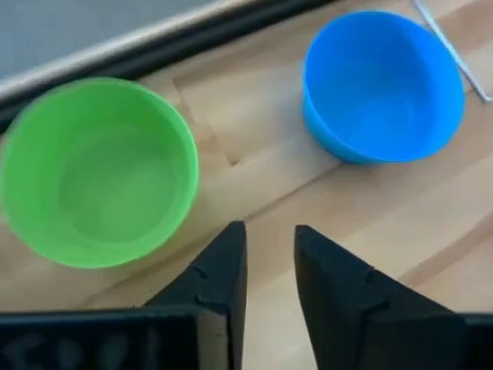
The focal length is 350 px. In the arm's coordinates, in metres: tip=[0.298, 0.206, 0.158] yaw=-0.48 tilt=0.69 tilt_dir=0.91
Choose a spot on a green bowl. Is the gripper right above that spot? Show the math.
Green bowl: at (97, 171)
Spot straight below the gripper: (228, 271)
Gap right in the picture ≈ -0.096 m
Gap up in the picture ≈ 0.070 m
Picture right, in the arm's axes = (cos(yaw), sin(yaw)) = (cos(-0.48), sin(-0.48)) = (0.887, -0.462)
Picture up, in the arm's axes = (-sin(yaw), cos(yaw)) = (0.462, 0.887)
Move = gap right × picture right + gap up × picture up = -0.096 × (0.887, -0.462) + 0.070 × (0.462, 0.887) = (-0.053, 0.106) m
Goal = tip + move = (0.298, 0.206) + (-0.053, 0.106) = (0.245, 0.312) m
Length of the move = √((-0.053)² + 0.106²) = 0.119 m
Lined up (within 0.02 m)? 0.119 ≥ 0.02, so no
